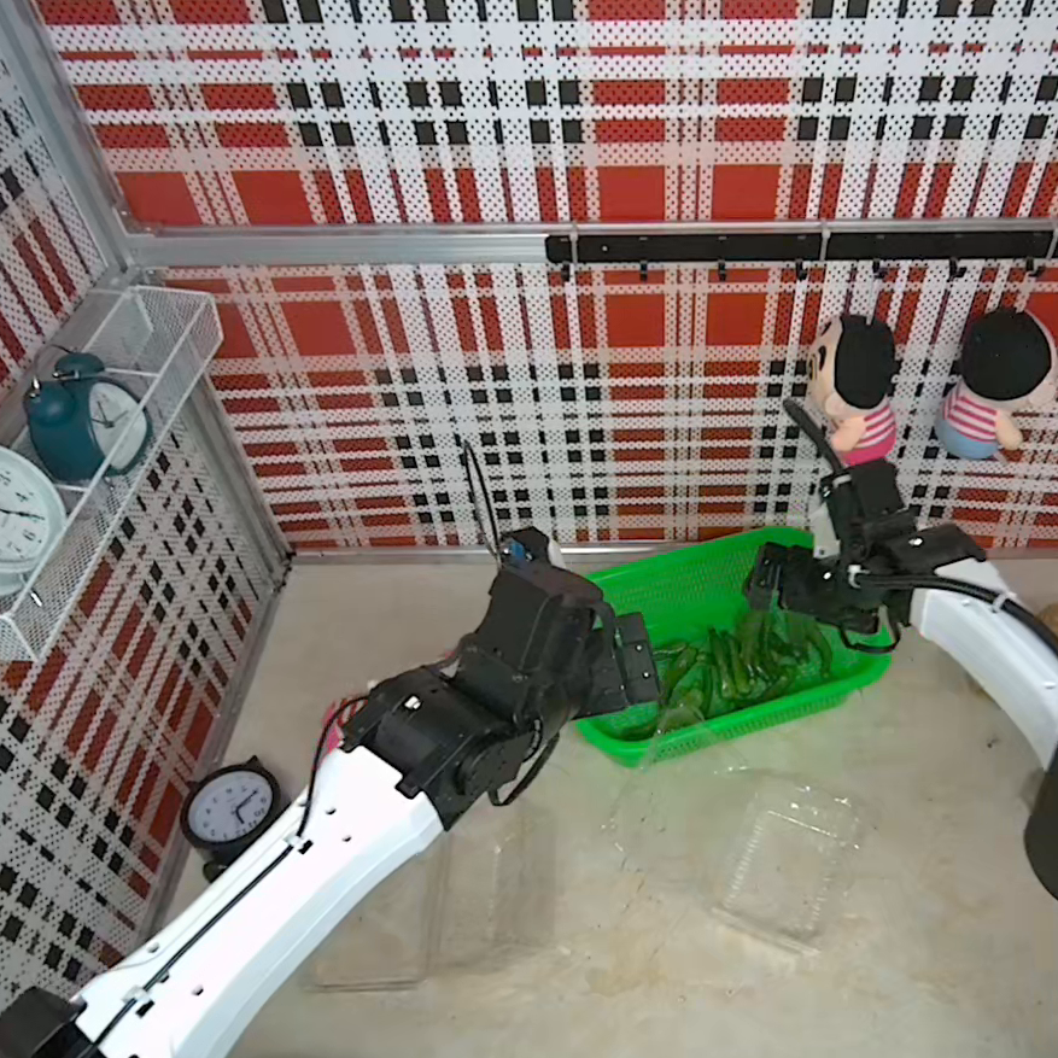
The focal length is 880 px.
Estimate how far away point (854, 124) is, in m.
0.848
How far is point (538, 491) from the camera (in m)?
1.231
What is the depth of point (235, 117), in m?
0.835
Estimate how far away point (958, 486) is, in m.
1.220
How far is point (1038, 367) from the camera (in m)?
0.937
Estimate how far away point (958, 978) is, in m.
0.867
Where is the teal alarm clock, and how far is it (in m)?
(85, 422), 0.724 m
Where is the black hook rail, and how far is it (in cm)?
(952, 249), 91.5 cm
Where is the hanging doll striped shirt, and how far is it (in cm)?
(1007, 360), 94.0 cm
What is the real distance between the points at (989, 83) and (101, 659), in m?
1.029
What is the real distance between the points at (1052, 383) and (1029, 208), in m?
0.178
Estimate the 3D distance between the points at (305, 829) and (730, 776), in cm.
56.4
